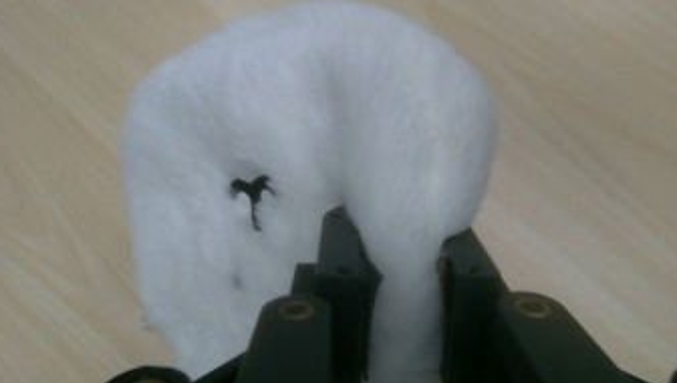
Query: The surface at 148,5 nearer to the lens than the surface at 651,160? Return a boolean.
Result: false
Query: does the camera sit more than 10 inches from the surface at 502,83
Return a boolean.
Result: false
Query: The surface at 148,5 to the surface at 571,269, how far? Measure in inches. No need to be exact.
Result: 9 inches
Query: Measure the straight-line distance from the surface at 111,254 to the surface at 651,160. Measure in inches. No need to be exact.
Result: 9 inches
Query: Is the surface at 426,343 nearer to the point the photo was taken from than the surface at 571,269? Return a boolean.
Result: true
